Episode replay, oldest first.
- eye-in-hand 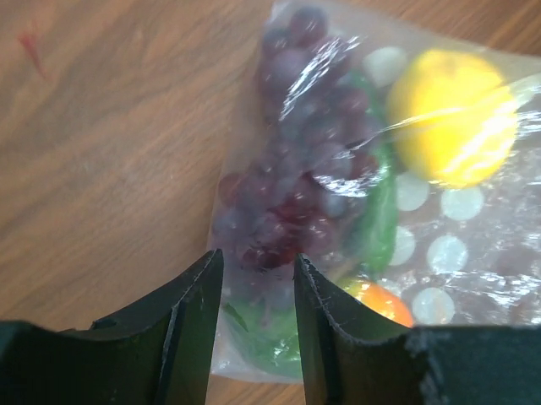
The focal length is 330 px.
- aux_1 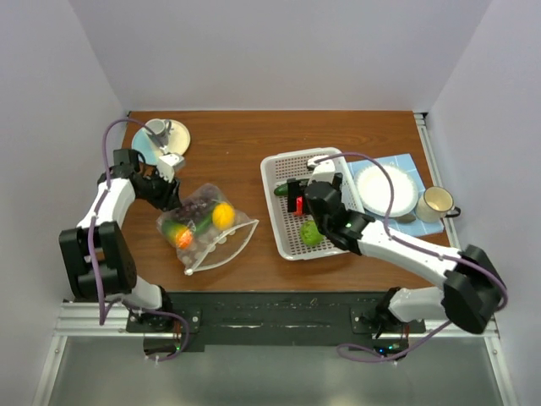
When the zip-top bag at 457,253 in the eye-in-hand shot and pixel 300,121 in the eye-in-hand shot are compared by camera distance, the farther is the zip-top bag at 457,253 in the eye-in-hand shot.
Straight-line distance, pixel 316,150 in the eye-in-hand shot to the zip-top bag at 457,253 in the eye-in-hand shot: 15.7 cm.
